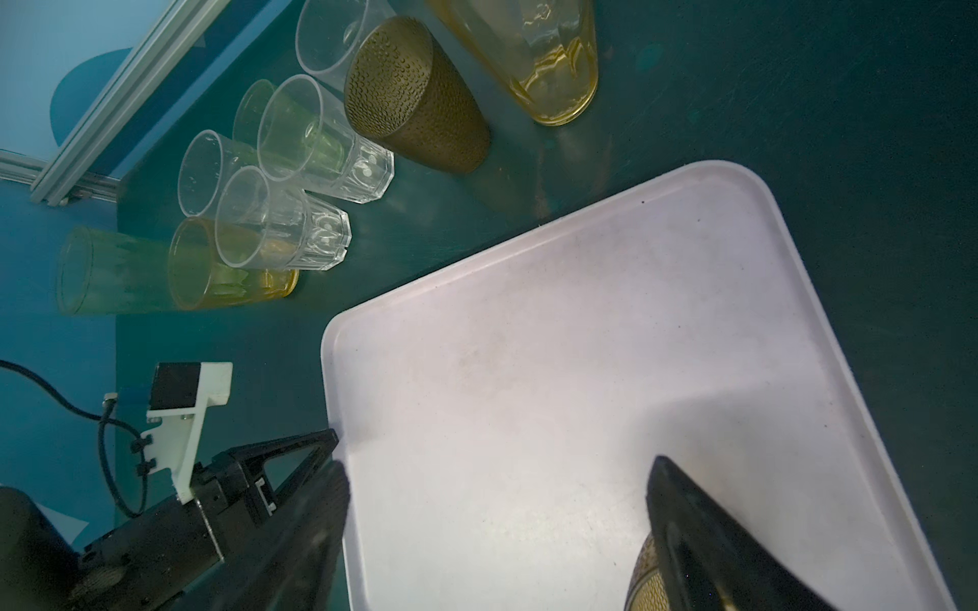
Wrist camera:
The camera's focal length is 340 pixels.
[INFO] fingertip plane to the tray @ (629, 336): 13.2 cm
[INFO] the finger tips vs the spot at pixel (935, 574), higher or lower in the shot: higher
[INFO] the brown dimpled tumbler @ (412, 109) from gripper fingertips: 20.2 cm
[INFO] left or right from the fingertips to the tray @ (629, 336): right
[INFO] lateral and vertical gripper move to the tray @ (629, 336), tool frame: right by 9.4 cm and down by 4.1 cm
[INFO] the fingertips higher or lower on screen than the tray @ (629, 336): lower
